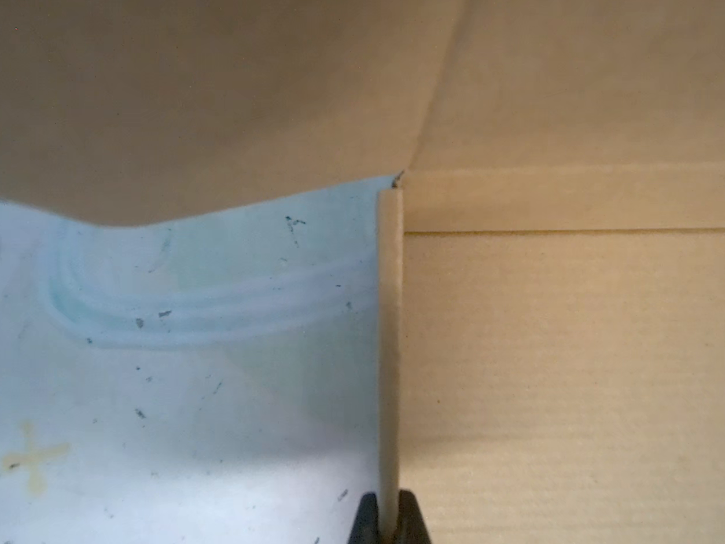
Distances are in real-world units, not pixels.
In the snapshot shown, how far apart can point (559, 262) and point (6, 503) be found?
210 millimetres

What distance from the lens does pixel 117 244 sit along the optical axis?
147 millimetres

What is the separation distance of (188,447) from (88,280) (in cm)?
6.7

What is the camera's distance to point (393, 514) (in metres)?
0.08

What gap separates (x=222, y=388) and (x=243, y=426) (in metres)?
0.01

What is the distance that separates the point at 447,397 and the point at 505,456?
2.7 centimetres

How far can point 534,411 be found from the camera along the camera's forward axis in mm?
128

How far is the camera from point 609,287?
0.427 ft

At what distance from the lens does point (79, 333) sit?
14.5 centimetres

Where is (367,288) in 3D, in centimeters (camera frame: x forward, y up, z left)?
(13.9, -0.6, -0.2)

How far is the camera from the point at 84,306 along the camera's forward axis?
146 millimetres

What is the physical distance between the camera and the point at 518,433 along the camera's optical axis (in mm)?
127

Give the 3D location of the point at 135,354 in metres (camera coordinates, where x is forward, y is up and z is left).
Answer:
(0.143, -0.028, 0.080)

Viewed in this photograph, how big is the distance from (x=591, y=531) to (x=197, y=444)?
0.455 ft

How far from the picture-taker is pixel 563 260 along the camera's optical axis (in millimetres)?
131

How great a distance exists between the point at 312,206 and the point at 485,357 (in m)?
0.08

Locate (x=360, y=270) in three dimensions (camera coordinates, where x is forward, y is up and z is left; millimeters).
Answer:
(139, 0, 0)

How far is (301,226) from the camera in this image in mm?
142
